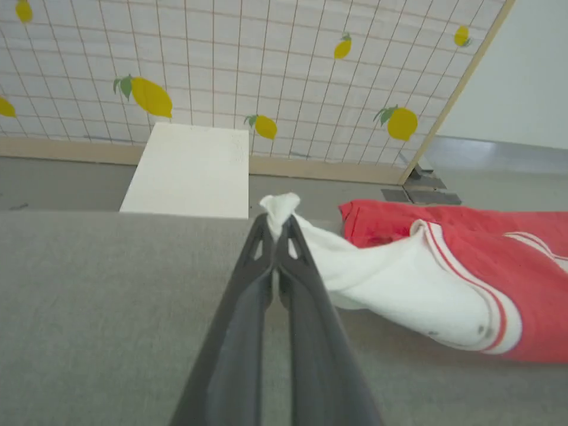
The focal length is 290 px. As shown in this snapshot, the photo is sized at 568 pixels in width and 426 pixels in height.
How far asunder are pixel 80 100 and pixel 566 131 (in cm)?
154.1

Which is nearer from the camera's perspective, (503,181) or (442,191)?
(442,191)

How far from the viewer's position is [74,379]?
0.140 metres

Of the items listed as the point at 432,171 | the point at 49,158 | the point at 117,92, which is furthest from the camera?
the point at 432,171

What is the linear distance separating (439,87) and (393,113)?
11.0 centimetres

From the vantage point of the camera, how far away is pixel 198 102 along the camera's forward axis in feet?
2.059

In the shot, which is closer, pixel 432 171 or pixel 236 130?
pixel 236 130

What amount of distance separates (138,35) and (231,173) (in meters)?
0.314

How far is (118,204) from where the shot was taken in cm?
66.1

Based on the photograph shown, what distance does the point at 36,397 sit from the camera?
5.17 inches

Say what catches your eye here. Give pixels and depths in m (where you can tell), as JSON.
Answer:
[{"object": "white box", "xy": [189, 171], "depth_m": 0.573}, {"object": "garment", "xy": [539, 278]}, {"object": "lemon-patterned grid screen", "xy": [219, 77], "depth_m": 0.590}]

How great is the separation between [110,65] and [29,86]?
7.41 inches

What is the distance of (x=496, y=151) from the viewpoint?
3.842ft

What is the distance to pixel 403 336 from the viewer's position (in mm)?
188

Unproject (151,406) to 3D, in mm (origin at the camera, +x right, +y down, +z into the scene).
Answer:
(-66, 96, 139)

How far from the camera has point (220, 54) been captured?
0.555 metres

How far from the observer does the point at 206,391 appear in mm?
51

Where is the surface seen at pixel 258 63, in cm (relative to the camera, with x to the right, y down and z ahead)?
(-5.4, -31.0, 57.9)
